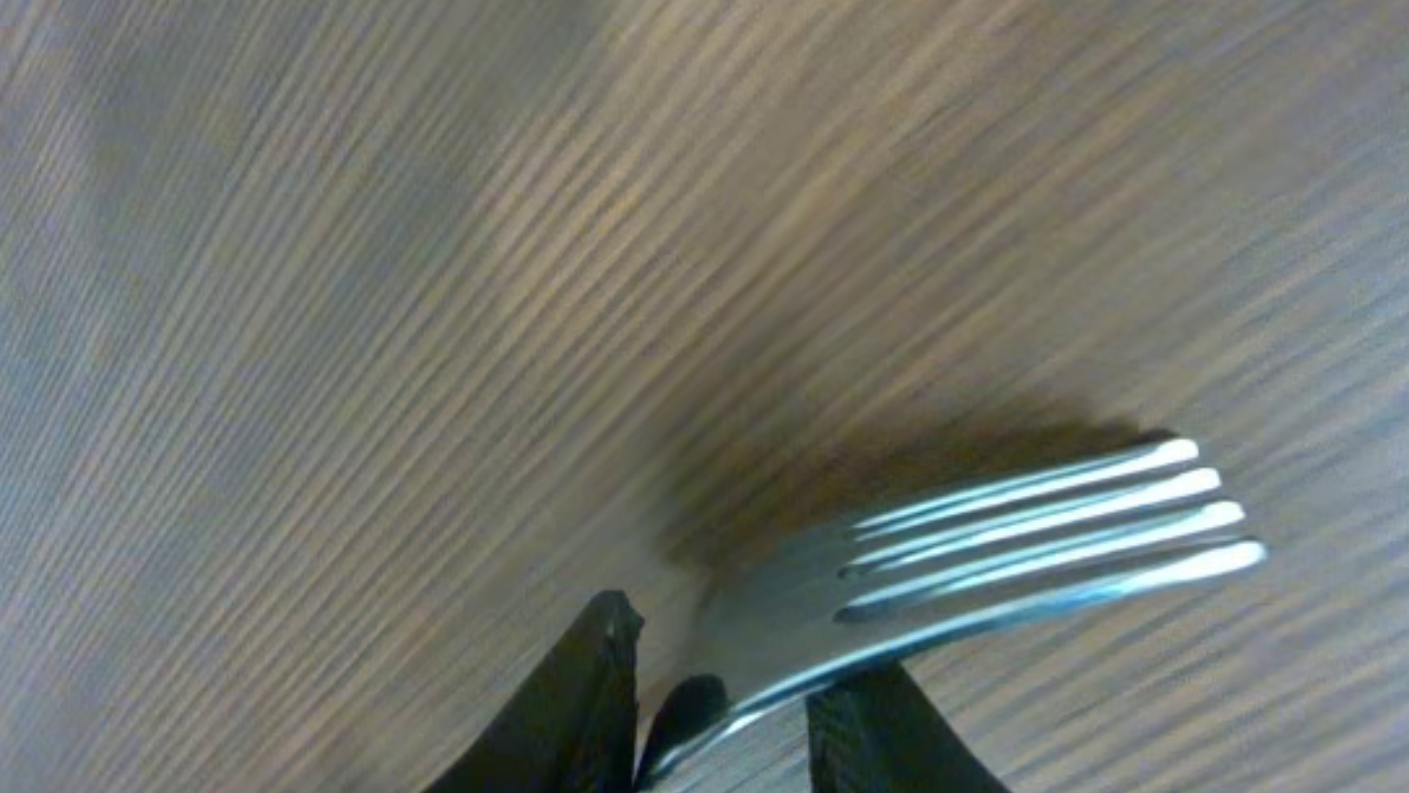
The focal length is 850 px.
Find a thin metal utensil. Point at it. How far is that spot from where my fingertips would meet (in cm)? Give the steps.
Where the fingertips would meet: pixel (713, 634), depth ≈ 9.5 cm
Thin metal utensil: pixel (1002, 552), depth ≈ 8.6 cm
Forward = object depth - fingertip depth = 8.6 - 9.5 = -0.9 cm
Right of the fingertips ≈ 3.0 cm
Down from the fingertips ≈ -1.2 cm
Straight-line distance = √(forward² + right² + down²) = √((-0.9)² + 3.0² + (-1.2)²) = 3.4 cm
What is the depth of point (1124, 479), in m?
0.084
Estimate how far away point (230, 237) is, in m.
0.121
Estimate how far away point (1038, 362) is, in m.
0.085
